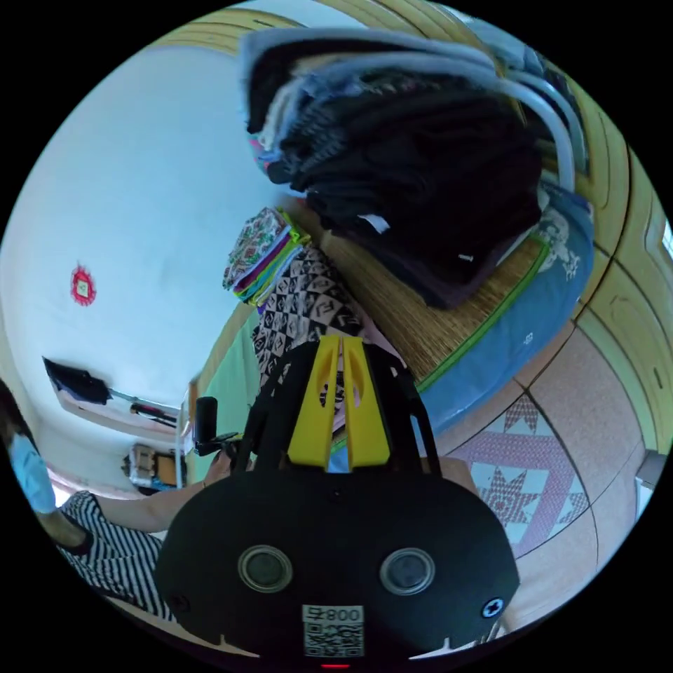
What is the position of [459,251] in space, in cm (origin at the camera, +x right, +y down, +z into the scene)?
(17.5, -13.3, 24.0)

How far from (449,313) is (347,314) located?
0.194 metres

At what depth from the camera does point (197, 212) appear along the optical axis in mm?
836

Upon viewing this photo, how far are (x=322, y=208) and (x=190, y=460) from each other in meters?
2.188

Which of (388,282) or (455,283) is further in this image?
(388,282)

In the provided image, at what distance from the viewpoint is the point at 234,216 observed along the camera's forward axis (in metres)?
0.958

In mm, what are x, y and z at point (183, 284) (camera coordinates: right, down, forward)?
(-1102, -399, 1087)

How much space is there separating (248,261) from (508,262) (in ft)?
2.700

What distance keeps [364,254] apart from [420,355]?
35.7 cm

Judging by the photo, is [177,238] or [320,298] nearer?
[320,298]

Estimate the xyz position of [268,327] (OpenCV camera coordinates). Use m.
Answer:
(-0.211, -0.044, 0.552)

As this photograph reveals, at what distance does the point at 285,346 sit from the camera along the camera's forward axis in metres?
0.447

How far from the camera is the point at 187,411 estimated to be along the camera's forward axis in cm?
147.3

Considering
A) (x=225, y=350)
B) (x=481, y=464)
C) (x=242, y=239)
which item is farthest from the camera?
(x=225, y=350)

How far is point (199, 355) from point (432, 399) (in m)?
1.888

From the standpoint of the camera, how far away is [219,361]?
1320 millimetres

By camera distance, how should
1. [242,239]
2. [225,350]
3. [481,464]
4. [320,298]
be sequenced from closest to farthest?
[320,298] → [481,464] → [242,239] → [225,350]

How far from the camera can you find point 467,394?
1.089 feet

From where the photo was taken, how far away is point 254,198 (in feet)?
3.037

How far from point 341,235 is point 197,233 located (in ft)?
3.331

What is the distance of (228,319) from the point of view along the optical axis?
1425 mm

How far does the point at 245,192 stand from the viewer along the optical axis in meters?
0.880

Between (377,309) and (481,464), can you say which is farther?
(481,464)
